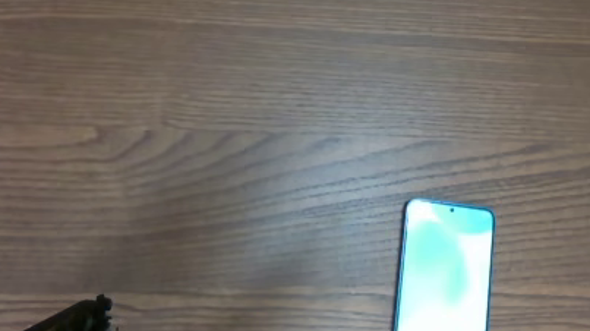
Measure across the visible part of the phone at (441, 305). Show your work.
Actual size ≈ 7.5 cm
Opposite edges: (396, 302), (488, 309)
Apparent size = √((488 − 396)² + (309 − 302)²) = 92 px
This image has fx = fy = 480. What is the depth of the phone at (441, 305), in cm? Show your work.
Distance from the camera = focal length × actual size / apparent size = 480 × 7.5 / 92 = 39.1 cm
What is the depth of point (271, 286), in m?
0.363
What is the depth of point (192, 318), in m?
0.351
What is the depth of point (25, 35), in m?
0.364
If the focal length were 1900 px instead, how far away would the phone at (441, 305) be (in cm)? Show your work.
Distance from the camera = focal length × actual size / apparent size = 1900 × 7.5 / 92 = 154.9 cm
